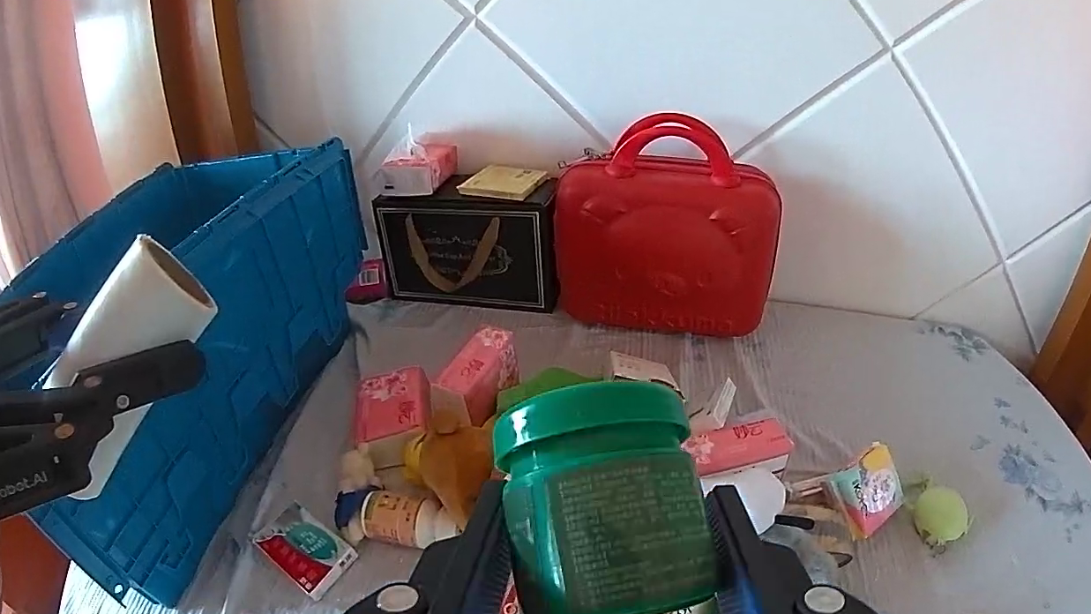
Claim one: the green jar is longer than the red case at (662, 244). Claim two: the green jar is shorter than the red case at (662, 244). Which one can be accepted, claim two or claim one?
Claim two.

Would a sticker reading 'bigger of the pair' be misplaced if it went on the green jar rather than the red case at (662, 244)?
Yes.

